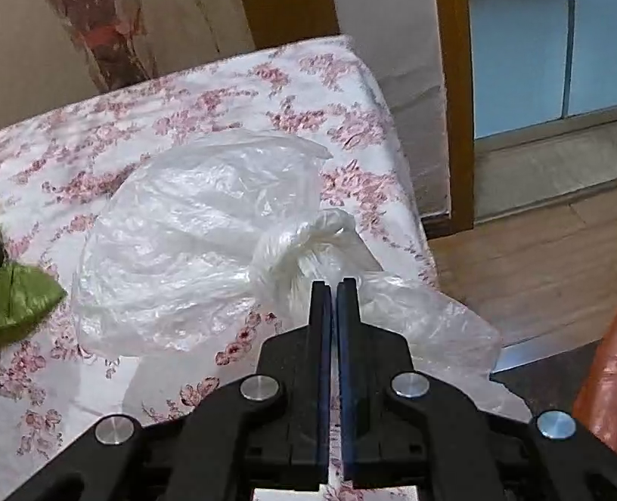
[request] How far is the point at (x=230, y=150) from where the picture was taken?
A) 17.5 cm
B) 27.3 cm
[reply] A
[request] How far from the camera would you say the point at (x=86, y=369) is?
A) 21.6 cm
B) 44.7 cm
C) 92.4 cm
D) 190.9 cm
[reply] A
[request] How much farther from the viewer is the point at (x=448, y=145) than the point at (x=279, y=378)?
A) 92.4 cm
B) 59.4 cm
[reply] A
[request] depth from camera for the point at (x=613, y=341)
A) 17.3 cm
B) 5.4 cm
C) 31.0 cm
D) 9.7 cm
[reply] A
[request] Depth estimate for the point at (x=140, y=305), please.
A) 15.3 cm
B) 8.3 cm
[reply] A
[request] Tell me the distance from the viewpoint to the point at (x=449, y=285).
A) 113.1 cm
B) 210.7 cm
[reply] A
